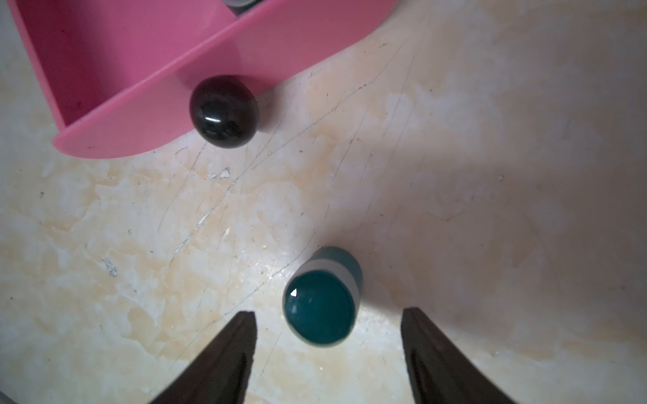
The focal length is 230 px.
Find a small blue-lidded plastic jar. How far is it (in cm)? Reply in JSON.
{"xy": [322, 293], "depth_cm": 9.6}
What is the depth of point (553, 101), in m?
0.103
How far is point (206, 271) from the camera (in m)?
0.150
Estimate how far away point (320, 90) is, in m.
0.126
